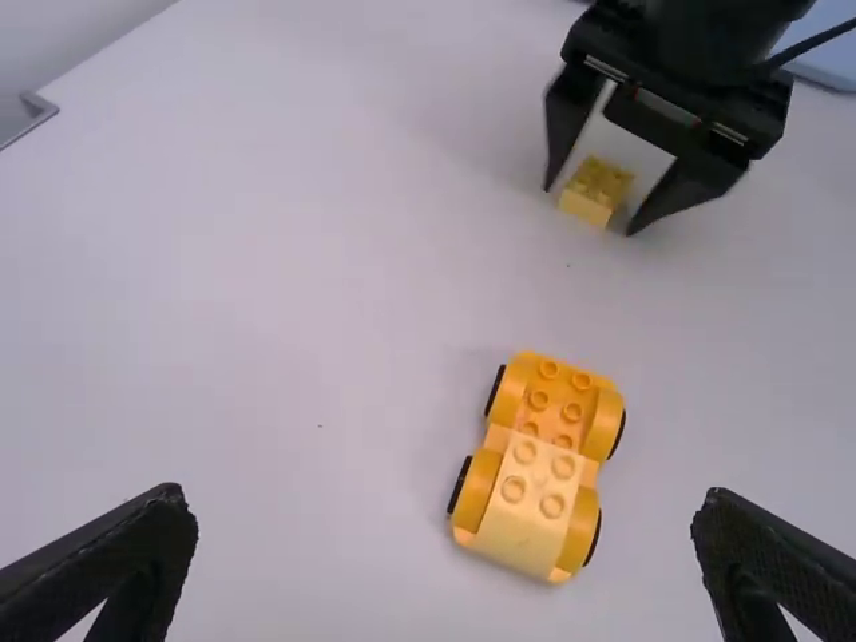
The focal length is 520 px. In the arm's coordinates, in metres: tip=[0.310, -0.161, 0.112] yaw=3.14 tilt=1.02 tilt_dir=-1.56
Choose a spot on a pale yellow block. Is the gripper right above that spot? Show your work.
Pale yellow block: at (522, 534)
Spot straight below the gripper: (450, 594)
Gap right in the image ≈ 0.028 m
Gap up in the image ≈ 0.018 m
Image right, in the arm's axes = (cos(yaw), sin(yaw)) = (cos(3.14), sin(3.14)) = (-1.000, 0.002)
Image up, in the arm's axes = (-sin(yaw), cos(yaw)) = (-0.002, -1.000)
Move = gap right · image right + gap up · image up = 0.028 · (-1.000, 0.002) + 0.018 · (-0.002, -1.000) = (-0.028, -0.018) m
New position = tip + move = (0.310, -0.161) + (-0.028, -0.018) = (0.282, -0.179) m
Length of the move = √((-0.028)² + (-0.018)²) = 0.033 m
Lined up (within 0.02 m)? 0.033 ≥ 0.02, so no
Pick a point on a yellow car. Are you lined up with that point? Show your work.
Yellow car: at (524, 507)
Spot straight below the gripper: (450, 594)
Gap right in the image ≈ 0.029 m
Gap up in the image ≈ 0.027 m
Image right, in the arm's axes = (cos(yaw), sin(yaw)) = (cos(3.14), sin(3.14)) = (-1.000, 0.002)
Image up, in the arm's axes = (-sin(yaw), cos(yaw)) = (-0.002, -1.000)
Move = gap right · image right + gap up · image up = 0.029 · (-1.000, 0.002) + 0.027 · (-0.002, -1.000) = (-0.029, -0.027) m
New position = tip + move = (0.310, -0.161) + (-0.029, -0.027) = (0.281, -0.188) m
Length of the move = √((-0.029)² + (-0.027)²) = 0.040 m
Lined up (within 0.02 m)? 0.040 ≥ 0.02, so no
